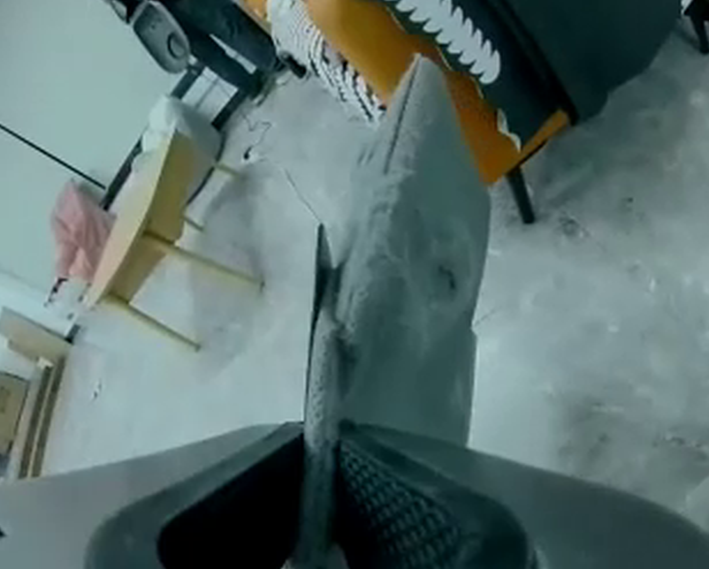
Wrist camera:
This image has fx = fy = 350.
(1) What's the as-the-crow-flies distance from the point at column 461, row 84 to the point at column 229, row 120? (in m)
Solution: roughly 2.698 meters
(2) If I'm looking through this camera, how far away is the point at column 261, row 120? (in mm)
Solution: Somewhere near 1956 millimeters.
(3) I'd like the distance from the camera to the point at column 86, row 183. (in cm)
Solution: Somewhere near 269.7 centimeters.
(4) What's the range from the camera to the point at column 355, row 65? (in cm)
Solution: It's 38.9 centimeters away.
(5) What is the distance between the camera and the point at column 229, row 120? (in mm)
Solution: Looks like 2561 millimeters.
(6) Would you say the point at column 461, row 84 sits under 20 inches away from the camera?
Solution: Yes
